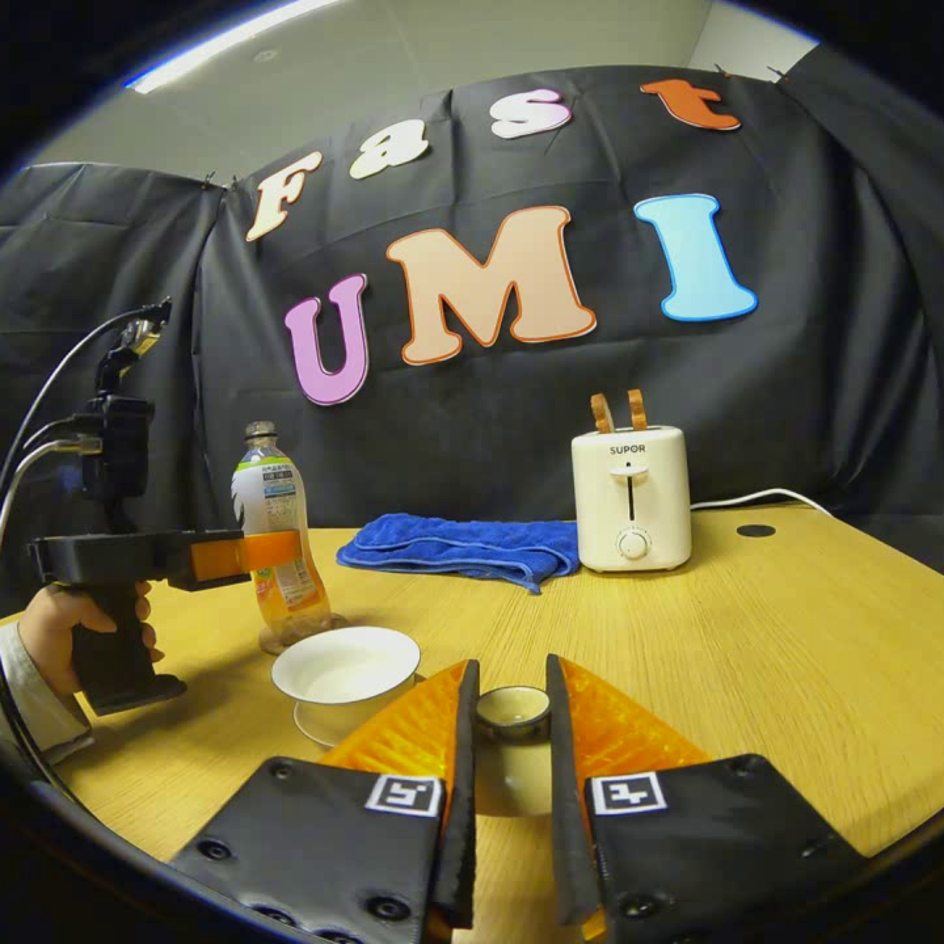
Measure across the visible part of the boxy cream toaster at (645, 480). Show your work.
Physical size: about 12.1 cm
Opposite edges: (573, 484), (687, 478)
Size in pixels = sqrt((687 - 573)^2 + (484 - 478)^2) = 114 px
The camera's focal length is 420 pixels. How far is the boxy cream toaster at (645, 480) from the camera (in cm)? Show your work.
Distance from the camera = focal length * physical size / size in pixels = 420 * 12.1 / 114 = 44.6 cm
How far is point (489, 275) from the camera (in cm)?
72.4
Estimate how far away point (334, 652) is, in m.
0.21
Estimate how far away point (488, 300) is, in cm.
73.2
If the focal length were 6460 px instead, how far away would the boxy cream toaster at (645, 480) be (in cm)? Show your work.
Distance from the camera = focal length * physical size / size in pixels = 6460 * 12.1 / 114 = 685.7 cm
